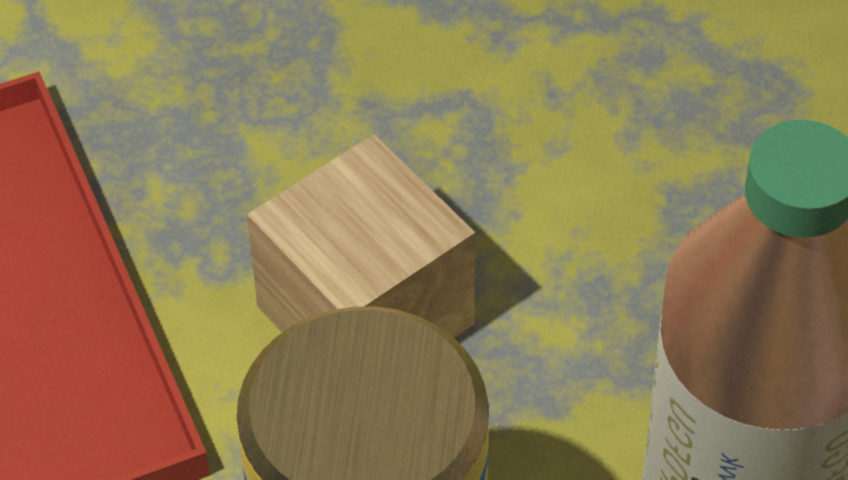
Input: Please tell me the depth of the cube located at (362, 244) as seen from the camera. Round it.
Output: The estimated depth of the cube located at (362, 244) from the camera is 84 centimetres.
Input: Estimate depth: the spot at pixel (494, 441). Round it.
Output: The spot at pixel (494, 441) sits 86 centimetres from the camera.
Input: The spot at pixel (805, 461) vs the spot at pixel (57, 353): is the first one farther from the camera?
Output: No
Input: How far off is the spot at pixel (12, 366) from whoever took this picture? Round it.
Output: From the lens, the spot at pixel (12, 366) is about 87 centimetres away.
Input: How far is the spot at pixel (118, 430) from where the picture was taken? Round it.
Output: The camera's distance to the spot at pixel (118, 430) comes out to 86 centimetres.
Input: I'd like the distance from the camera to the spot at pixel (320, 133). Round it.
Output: The spot at pixel (320, 133) sits 94 centimetres from the camera.
